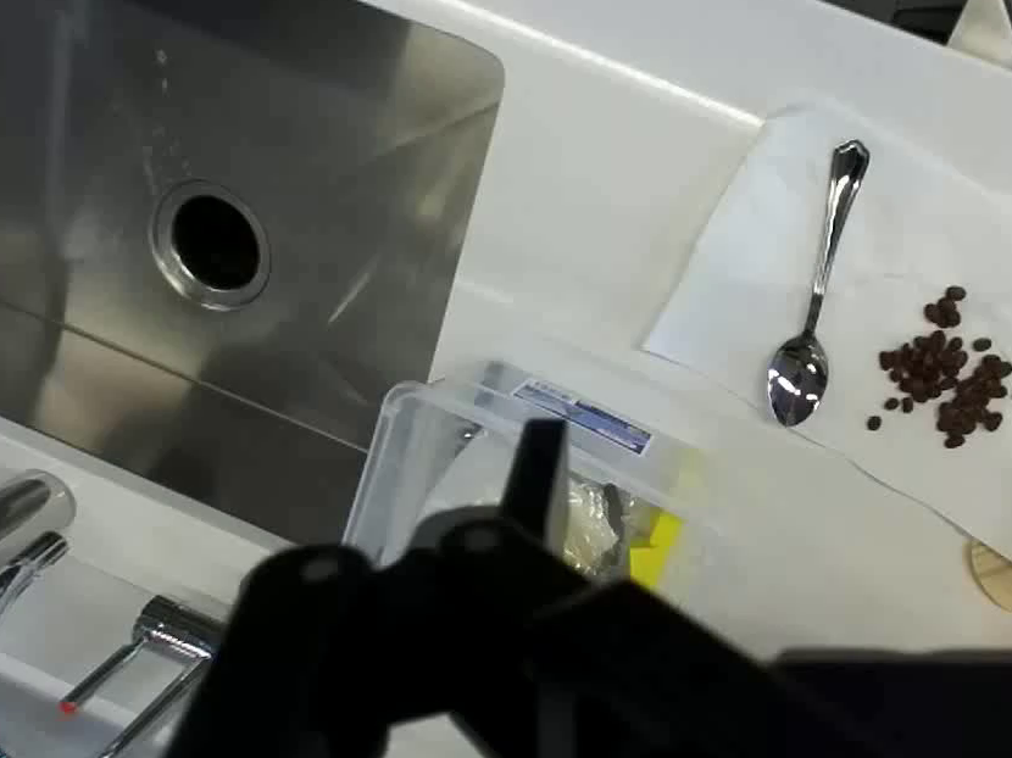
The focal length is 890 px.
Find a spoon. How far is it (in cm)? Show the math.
Position in the image: (801, 371)
Edges: (783, 424), (866, 146)
Size in pixels = √((866 - 783)² + (424 - 146)²) = 290 px
Physical size ≈ 17.1 cm
Distance = focal length · physical size / size in pixels = 890 · 17.1 / 290 = 52.5 cm
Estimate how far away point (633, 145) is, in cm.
52.0
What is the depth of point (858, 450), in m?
0.557
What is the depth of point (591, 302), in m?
0.562
